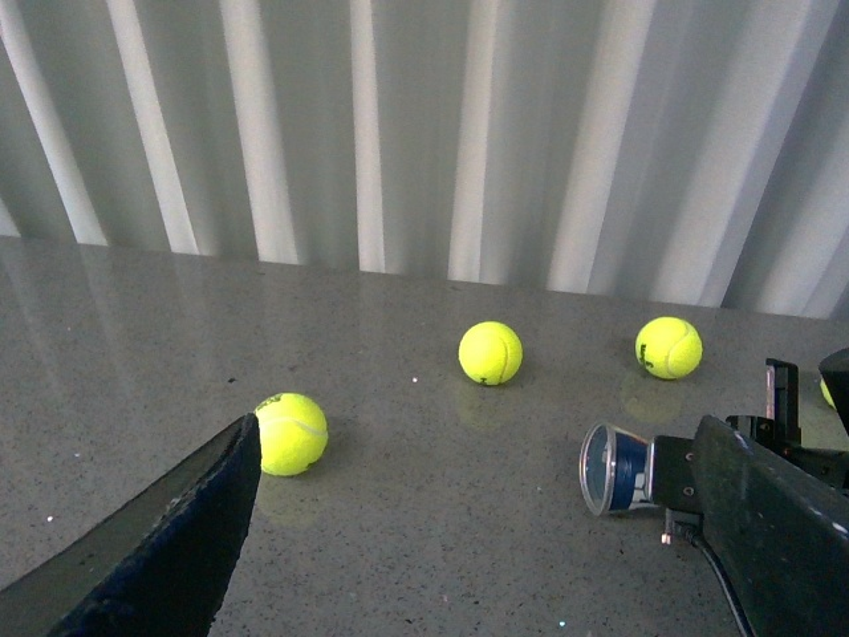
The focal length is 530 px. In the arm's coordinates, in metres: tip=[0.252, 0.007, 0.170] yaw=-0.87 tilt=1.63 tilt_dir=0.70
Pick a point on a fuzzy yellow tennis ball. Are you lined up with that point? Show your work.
Fuzzy yellow tennis ball: at (491, 345)
Where the gripper would land if it went straight down: below the picture
Gap right in the picture ≈ 0.067 m
Gap up in the picture ≈ 0.391 m
Picture right, in the arm's axes = (cos(yaw), sin(yaw)) = (cos(-0.87), sin(-0.87)) = (0.645, -0.764)
Picture up, in the arm's axes = (-sin(yaw), cos(yaw)) = (0.764, 0.645)
Move = gap right × picture right + gap up × picture up = 0.067 × (0.645, -0.764) + 0.391 × (0.764, 0.645) = (0.342, 0.201) m
New position = tip + move = (0.252, 0.007) + (0.342, 0.201) = (0.594, 0.208) m
Distance to move = √(0.342² + 0.201²) = 0.397 m
Lined up (within 0.02 m)? 0.397 ≥ 0.02, so no
